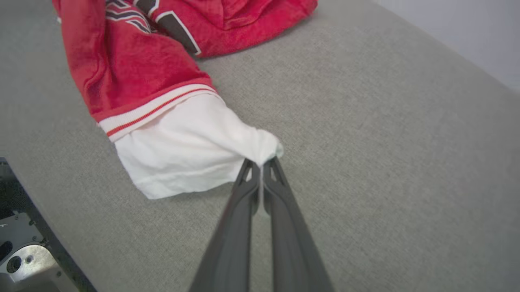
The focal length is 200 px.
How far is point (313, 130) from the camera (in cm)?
19.0
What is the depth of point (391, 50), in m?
0.247
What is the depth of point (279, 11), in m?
0.225
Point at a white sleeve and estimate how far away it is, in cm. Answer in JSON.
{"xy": [183, 153], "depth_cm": 12.5}
